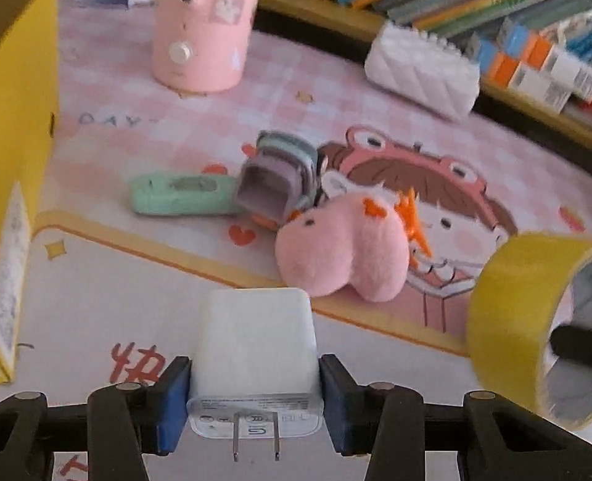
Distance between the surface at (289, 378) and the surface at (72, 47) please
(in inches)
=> Approximately 16.8in.
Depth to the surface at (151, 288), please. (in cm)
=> Approximately 24.0cm.
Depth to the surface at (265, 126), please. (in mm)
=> Approximately 374mm.
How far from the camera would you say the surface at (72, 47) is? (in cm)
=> Approximately 39.9cm.
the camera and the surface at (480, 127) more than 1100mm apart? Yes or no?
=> No.
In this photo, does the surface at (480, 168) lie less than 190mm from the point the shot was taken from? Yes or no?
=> No.
